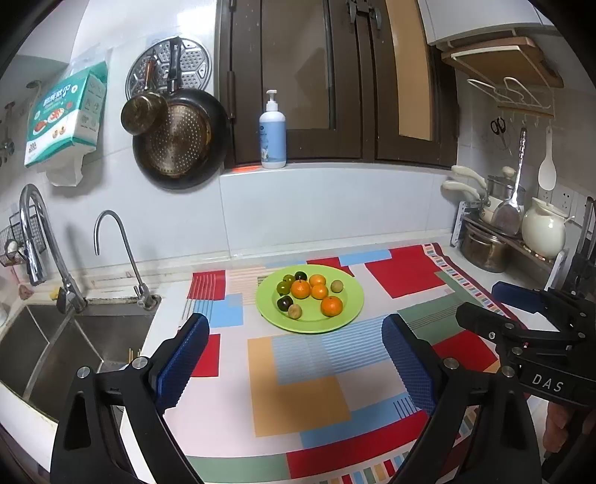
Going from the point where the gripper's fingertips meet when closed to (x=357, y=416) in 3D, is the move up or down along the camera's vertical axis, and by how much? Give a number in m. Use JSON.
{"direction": "down", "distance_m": 0.182}

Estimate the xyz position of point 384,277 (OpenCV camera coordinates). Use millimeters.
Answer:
(219, 61, 527)

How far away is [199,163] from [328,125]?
34.4cm

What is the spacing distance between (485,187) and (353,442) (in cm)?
70.5

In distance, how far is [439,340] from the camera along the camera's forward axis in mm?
334

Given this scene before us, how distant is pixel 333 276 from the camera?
0.518m

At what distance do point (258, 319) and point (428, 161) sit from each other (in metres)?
0.677

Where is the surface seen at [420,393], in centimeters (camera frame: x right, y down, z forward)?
(4.7, 5.3, 6.4)

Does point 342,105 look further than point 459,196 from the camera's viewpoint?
No

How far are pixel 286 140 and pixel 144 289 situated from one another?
479 millimetres

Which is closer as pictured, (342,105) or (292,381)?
(292,381)

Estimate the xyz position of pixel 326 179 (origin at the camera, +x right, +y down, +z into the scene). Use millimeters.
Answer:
(73, -172, 515)

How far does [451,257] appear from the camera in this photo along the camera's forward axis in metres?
0.596

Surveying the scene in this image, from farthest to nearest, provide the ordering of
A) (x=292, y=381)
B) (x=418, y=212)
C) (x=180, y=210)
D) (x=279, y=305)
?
1. (x=418, y=212)
2. (x=180, y=210)
3. (x=279, y=305)
4. (x=292, y=381)

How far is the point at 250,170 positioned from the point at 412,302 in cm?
46.5

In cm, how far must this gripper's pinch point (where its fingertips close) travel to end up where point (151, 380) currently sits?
8.7

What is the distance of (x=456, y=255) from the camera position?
23.98 inches

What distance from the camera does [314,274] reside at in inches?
20.85

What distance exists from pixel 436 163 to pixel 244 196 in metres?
0.617

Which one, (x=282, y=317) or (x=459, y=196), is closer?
(x=282, y=317)

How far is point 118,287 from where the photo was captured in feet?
1.651

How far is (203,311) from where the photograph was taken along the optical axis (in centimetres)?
43.3

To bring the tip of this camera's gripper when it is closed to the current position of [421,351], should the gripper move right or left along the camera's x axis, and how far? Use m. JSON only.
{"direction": "right", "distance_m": 0.051}

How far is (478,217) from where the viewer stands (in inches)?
21.38

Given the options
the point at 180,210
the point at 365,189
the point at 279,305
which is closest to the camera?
the point at 279,305

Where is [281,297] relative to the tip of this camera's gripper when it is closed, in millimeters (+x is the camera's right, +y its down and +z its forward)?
(-28, 59, 341)

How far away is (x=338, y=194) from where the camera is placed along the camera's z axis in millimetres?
538
